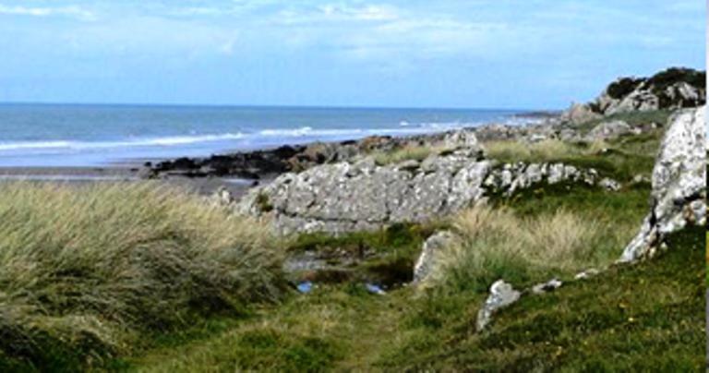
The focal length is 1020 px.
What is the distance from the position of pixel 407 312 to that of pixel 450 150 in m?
18.8

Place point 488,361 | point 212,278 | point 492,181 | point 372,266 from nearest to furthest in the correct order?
point 488,361
point 212,278
point 372,266
point 492,181

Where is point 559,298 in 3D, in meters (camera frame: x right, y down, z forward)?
(2.25, 1.23, 11.16)

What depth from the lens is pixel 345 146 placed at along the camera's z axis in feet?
212

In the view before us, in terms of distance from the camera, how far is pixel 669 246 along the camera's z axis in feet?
39.9

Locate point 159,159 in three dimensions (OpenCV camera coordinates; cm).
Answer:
(-1224, -171, 6375)

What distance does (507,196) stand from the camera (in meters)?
28.0

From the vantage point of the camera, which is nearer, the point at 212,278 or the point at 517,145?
the point at 212,278

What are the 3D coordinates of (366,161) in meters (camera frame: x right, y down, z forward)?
(0.36, -0.80, 32.12)

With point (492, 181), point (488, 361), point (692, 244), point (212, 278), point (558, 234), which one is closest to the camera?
point (488, 361)

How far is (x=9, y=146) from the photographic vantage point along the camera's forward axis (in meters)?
72.2

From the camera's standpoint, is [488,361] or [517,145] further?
[517,145]

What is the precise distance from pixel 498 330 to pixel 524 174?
19.0 m

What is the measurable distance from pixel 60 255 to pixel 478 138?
160 ft

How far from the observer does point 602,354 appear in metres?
7.67

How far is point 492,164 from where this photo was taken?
29.8m

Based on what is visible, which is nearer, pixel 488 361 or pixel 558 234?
pixel 488 361

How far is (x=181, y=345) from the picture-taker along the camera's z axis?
12938 mm

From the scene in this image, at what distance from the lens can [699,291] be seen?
31.2 ft

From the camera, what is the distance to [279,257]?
1820 centimetres

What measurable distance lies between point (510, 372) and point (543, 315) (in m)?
2.25

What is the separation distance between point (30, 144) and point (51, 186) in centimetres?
6303

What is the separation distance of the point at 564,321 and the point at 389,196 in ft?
65.7
